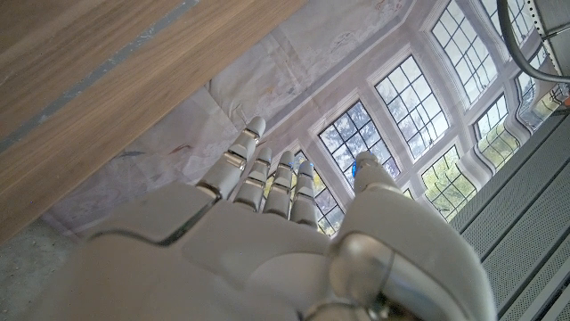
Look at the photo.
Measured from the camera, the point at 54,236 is 49.9 centimetres away.
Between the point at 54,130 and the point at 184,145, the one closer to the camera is the point at 54,130.
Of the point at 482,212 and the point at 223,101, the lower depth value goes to the point at 223,101.
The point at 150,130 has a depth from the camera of 52.4 centimetres.
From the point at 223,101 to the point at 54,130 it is 32.8 centimetres.
